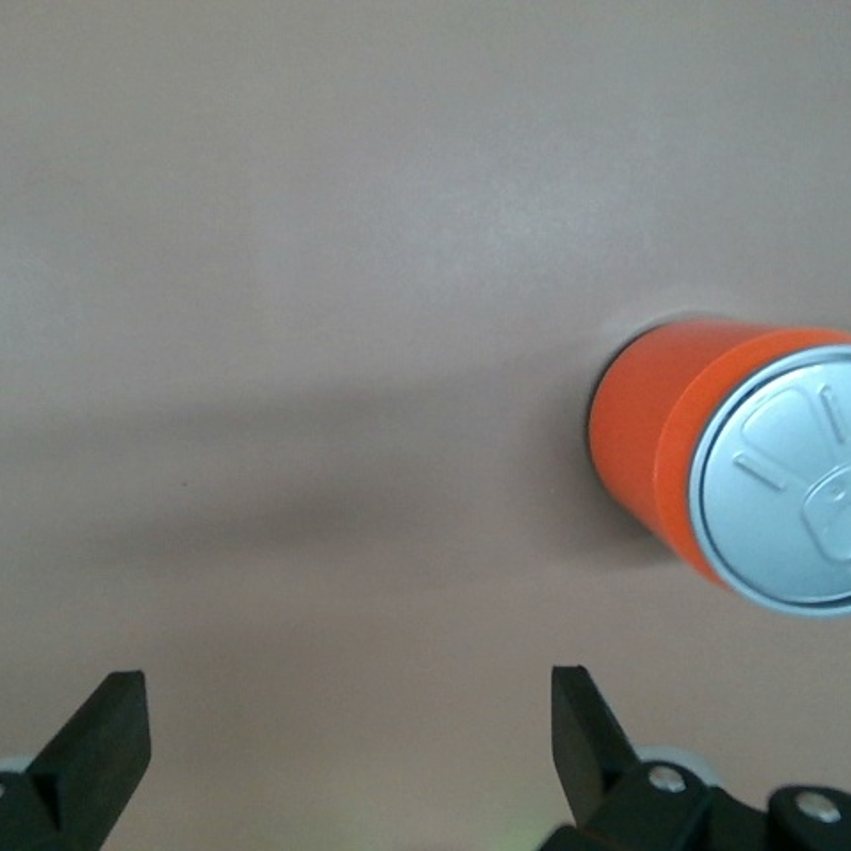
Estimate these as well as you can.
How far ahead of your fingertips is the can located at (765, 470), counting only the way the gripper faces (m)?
0.234
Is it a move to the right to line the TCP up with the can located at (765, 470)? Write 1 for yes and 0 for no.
1
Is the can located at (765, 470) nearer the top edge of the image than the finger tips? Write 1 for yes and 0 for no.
1
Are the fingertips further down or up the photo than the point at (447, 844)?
up
